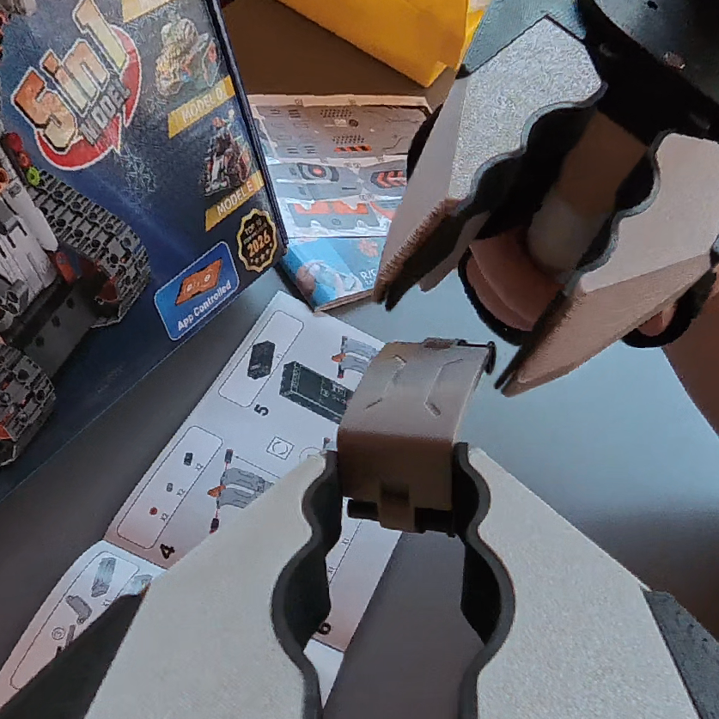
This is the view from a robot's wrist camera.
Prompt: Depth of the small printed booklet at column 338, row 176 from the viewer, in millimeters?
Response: It's about 504 millimeters away.

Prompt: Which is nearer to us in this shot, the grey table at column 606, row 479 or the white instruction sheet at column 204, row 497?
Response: the white instruction sheet

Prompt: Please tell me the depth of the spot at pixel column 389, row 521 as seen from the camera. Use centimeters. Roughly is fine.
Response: Depth: 14 centimeters.

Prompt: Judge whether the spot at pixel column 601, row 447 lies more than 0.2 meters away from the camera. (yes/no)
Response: yes

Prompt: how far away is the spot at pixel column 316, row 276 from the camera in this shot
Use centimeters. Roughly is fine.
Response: 44 centimeters.

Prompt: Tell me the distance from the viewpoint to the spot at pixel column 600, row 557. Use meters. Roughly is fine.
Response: Its depth is about 0.10 meters.

